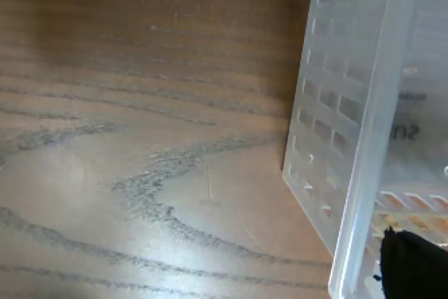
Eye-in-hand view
Q: How far does the hand need to go straight ahead to be even with the white basket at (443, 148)?
[A] 12.0 cm
[B] 7.2 cm
[C] 4.3 cm
A: [A]
Q: Should the TCP slide left or right to align with the white basket?
[A] right
[B] left
A: [A]
